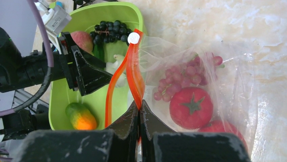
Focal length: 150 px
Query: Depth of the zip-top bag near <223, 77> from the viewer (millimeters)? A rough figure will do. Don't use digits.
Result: two hundred ninety-three millimetres
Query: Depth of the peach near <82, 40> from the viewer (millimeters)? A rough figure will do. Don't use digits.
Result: four hundred four millimetres
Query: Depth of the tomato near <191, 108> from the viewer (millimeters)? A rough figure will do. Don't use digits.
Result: two hundred sixty-eight millimetres
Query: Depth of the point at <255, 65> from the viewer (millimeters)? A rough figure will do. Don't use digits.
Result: two hundred seventy-one millimetres
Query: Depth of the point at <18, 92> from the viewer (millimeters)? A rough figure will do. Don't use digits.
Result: six hundred sixty-six millimetres
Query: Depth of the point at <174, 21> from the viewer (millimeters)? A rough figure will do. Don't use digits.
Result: three hundred forty-nine millimetres
